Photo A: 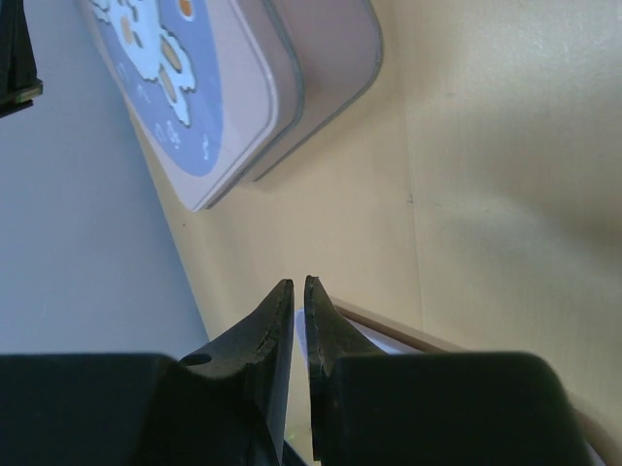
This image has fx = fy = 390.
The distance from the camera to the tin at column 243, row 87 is 13.7 cm.
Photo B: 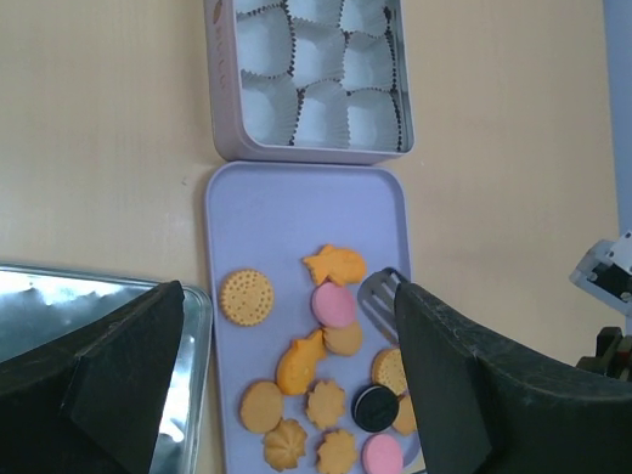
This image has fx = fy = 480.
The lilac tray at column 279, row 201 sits 43.9 cm from the camera.
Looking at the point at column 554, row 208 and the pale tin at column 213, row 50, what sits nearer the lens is the pale tin at column 213, row 50.
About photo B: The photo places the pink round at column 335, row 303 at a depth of 44.6 cm.
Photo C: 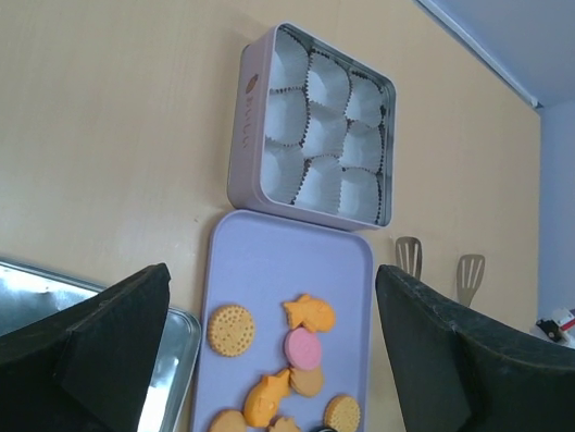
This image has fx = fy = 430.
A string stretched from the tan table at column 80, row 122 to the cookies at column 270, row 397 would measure 30.2 cm.
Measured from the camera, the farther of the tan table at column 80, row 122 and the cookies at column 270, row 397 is the cookies.
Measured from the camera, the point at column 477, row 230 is 71.1 cm away.
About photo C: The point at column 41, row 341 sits 8.2 cm from the camera.
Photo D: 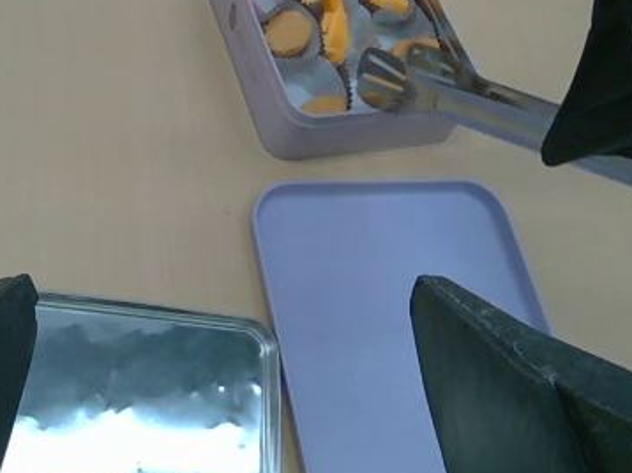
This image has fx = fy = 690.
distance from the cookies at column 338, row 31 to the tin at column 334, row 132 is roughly 10.1 cm
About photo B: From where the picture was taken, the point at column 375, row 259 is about 49.5 cm away.
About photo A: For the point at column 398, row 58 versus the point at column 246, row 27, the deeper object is the point at column 398, row 58.
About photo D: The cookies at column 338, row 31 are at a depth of 56.2 cm.
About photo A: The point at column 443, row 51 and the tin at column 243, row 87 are 7.4 cm apart.
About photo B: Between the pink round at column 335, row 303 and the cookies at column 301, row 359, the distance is 6.1 cm.
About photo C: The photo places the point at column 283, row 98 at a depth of 43.9 cm.
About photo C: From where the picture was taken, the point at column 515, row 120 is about 85.0 cm away.
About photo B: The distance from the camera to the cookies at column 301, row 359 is 42.0 cm.
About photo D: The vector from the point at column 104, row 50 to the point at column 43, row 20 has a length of 5.1 cm.
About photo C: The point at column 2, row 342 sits 8.2 cm from the camera.
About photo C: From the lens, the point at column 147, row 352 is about 12.5 cm away.
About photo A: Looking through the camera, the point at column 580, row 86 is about 10.8 cm away.
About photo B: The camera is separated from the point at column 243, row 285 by 40.2 cm.
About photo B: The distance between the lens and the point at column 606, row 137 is 80.0 cm.
